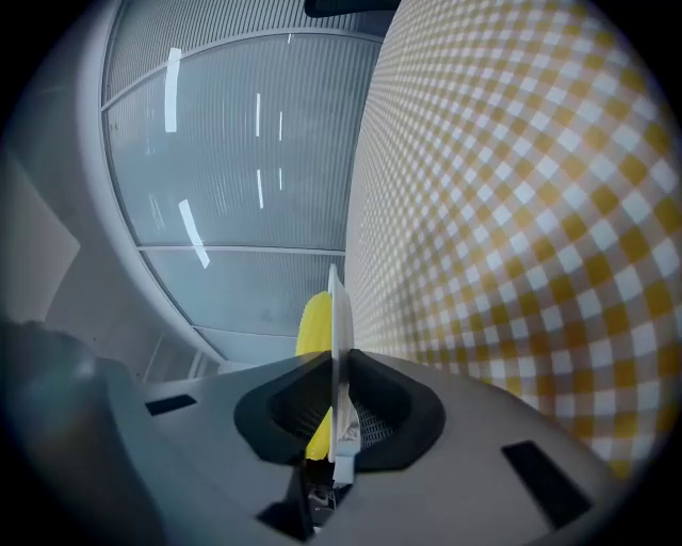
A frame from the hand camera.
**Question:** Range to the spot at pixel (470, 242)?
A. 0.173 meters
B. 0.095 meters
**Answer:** B.

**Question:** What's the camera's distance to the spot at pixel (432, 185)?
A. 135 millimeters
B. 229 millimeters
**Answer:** A.

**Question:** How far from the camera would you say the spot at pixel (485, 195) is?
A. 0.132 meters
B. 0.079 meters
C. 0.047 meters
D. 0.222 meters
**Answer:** B.

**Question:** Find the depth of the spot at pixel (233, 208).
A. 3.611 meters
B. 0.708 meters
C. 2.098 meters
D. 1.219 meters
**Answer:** B.

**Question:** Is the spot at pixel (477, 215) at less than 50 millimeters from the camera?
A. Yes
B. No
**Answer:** B.

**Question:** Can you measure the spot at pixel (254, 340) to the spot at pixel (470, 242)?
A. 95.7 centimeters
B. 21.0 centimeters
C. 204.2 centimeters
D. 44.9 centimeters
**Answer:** C.

